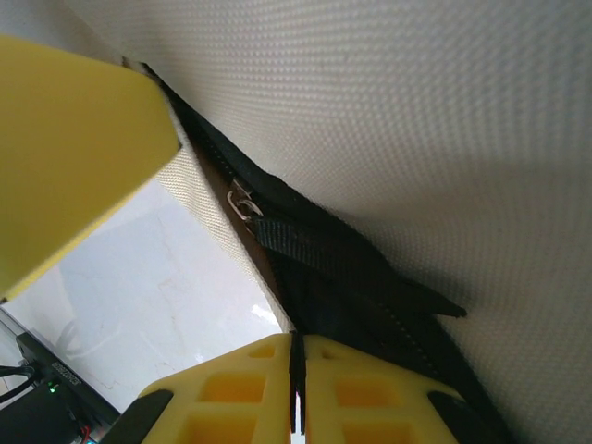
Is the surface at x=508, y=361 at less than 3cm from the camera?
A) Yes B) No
B)
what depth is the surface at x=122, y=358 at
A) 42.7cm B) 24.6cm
B)
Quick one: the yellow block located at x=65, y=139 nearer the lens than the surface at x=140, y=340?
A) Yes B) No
A)
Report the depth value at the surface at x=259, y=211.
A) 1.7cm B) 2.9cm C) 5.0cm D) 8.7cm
D)
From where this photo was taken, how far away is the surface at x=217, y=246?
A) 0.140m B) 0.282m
A)
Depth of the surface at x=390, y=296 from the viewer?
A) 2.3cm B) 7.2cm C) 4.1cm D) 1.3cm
B)
